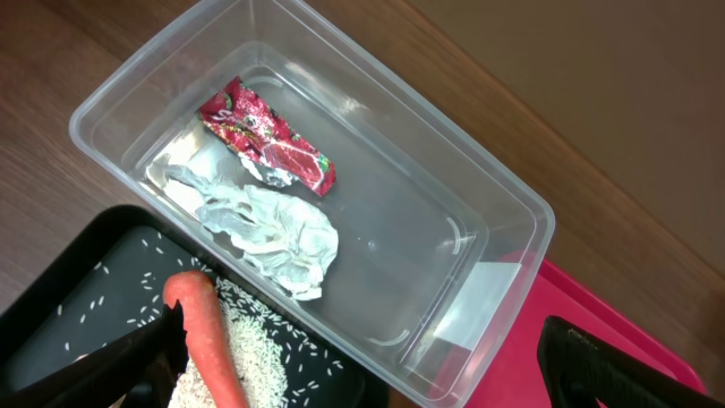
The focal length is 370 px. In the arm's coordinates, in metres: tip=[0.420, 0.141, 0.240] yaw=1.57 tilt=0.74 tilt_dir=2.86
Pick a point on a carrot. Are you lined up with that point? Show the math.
Carrot: at (187, 288)
Where the gripper would land if lowered vertically: (302, 311)
Error right in the image ~ -0.084 m
Error up in the image ~ 0.015 m
Image right, in the arm's axes = (cos(yaw), sin(yaw)) = (cos(1.57), sin(1.57)) = (0.001, 1.000)
Image up, in the arm's axes = (-sin(yaw), cos(yaw)) = (-1.000, 0.001)
Move = error right * image right + error up * image up = -0.084 * (0.001, 1.000) + 0.015 * (-1.000, 0.001) = (-0.015, -0.084) m
New position = tip + move = (0.420, 0.141) + (-0.015, -0.084) = (0.405, 0.057) m
Length of the move = sqrt((-0.015)**2 + (-0.084)**2) = 0.085 m
Lined up (within 0.02 m)? 0.085 >= 0.02, so no
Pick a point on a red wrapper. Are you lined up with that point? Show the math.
Red wrapper: at (240, 118)
Where the gripper would land if lowered vertically: (302, 311)
Error right in the image ~ -0.058 m
Error up in the image ~ 0.171 m
Image right, in the arm's axes = (cos(yaw), sin(yaw)) = (cos(1.57), sin(1.57)) = (0.001, 1.000)
Image up, in the arm's axes = (-sin(yaw), cos(yaw)) = (-1.000, 0.001)
Move = error right * image right + error up * image up = -0.058 * (0.001, 1.000) + 0.171 * (-1.000, 0.001) = (-0.171, -0.058) m
New position = tip + move = (0.420, 0.141) + (-0.171, -0.058) = (0.249, 0.083) m
Length of the move = sqrt((-0.171)**2 + (-0.058)**2) = 0.181 m
Lined up (within 0.02 m)? 0.181 >= 0.02, so no
